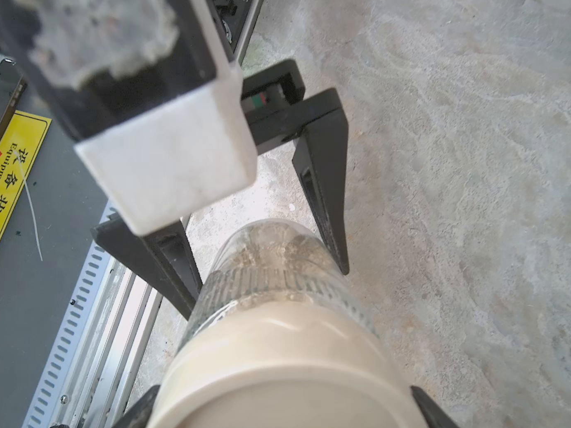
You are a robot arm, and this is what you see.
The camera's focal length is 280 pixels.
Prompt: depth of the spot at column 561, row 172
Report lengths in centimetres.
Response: ~29.0 cm

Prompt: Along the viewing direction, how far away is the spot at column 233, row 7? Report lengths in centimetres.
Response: ~43.6 cm

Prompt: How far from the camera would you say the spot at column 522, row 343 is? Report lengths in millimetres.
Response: ~255 mm

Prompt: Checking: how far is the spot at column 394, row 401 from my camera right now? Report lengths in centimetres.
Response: ~6.5 cm

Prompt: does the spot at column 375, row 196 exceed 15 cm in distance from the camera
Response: yes

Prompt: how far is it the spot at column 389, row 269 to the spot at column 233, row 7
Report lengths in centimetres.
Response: ~41.3 cm

